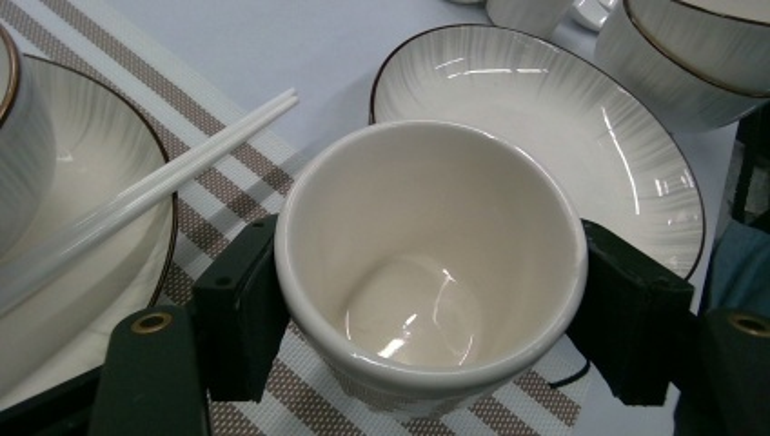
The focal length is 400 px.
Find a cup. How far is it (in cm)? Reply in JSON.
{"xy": [413, 195], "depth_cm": 11.3}
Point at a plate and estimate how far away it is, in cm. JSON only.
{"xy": [480, 77], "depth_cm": 24.8}
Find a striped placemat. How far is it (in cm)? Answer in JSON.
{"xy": [75, 31], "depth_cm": 22.1}
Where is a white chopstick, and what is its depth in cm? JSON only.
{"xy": [28, 273], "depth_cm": 12.0}
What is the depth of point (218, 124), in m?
0.21
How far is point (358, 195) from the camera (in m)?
0.10
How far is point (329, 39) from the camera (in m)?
0.27
